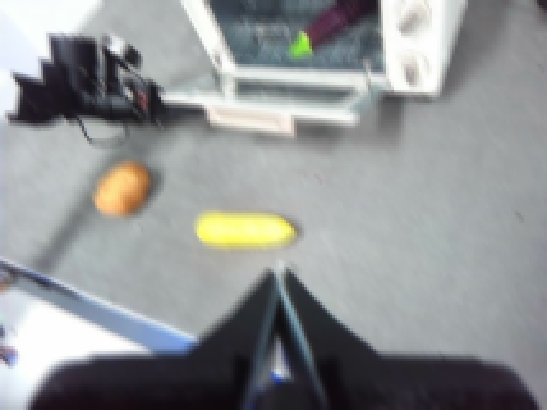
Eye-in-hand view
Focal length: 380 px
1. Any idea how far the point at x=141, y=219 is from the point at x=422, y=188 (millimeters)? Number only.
415
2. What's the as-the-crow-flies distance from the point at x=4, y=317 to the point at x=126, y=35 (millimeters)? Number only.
661
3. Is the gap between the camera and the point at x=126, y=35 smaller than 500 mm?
nope
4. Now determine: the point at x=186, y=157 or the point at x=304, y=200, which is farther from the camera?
point at x=186, y=157
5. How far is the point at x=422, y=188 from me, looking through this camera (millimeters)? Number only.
498
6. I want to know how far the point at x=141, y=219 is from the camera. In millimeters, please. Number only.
602
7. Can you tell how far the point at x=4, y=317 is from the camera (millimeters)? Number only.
570
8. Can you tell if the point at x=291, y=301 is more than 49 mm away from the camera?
yep
